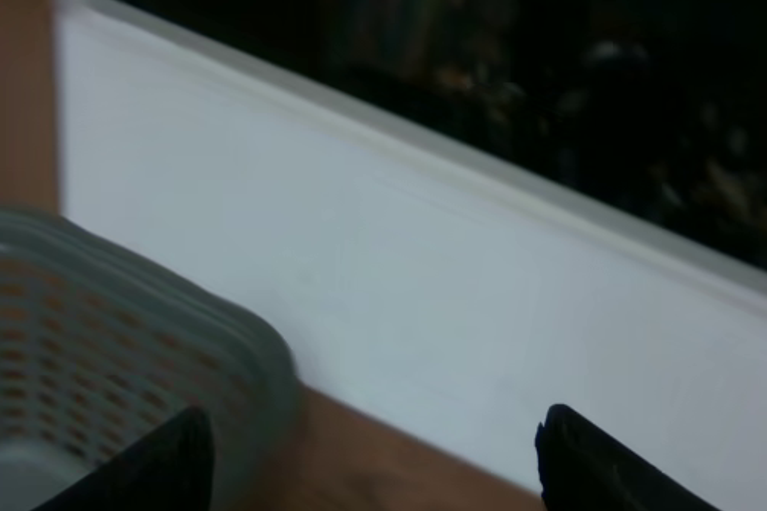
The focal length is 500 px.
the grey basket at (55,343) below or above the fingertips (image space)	above
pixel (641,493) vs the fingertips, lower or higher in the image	lower
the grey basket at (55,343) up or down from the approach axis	down
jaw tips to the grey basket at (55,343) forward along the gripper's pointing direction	0.267 metres
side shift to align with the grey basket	left: 0.265 metres
